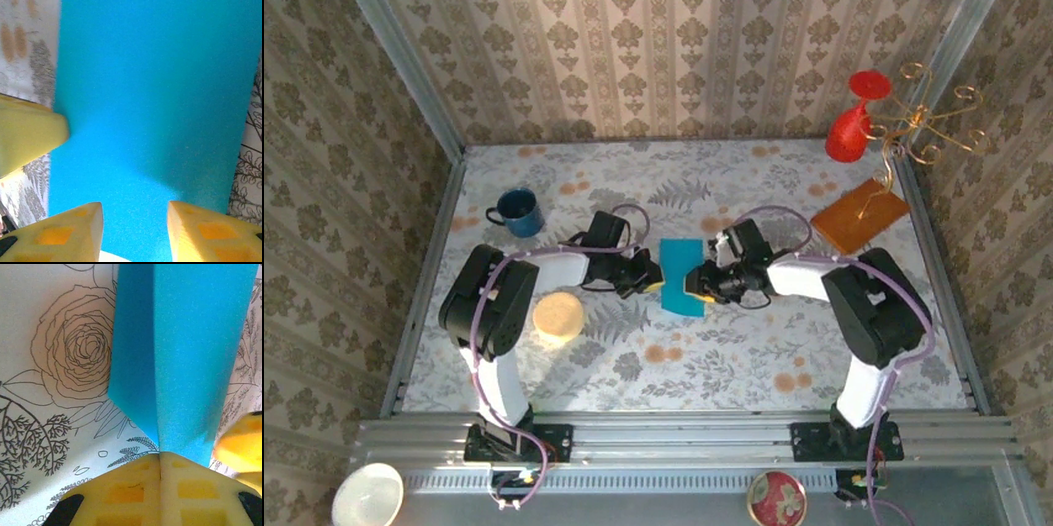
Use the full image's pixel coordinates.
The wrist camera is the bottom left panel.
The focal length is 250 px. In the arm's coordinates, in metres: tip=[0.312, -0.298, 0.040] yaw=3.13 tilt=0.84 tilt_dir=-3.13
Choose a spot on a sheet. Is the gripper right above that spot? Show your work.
Sheet: at (191, 317)
Where the gripper would land: (120, 439)
Gap right in the image ≈ 0.033 m
Gap up in the image ≈ 0.049 m
Image right, in the arm's axes = (cos(yaw), sin(yaw)) = (cos(3.13), sin(3.13)) = (-1.000, 0.012)
Image up, in the arm's axes = (-sin(yaw), cos(yaw)) = (-0.012, -1.000)
Move = gap right × image right + gap up × image up = 0.033 × (-1.000, 0.012) + 0.049 × (-0.012, -1.000) = (-0.034, -0.049) m
Target = tip + move = (0.312, -0.298) + (-0.034, -0.049) = (0.278, -0.347) m
Length of the move = √((-0.034)² + (-0.049)²) = 0.060 m
Lined up (within 0.02 m)? 0.060 ≥ 0.02, so no
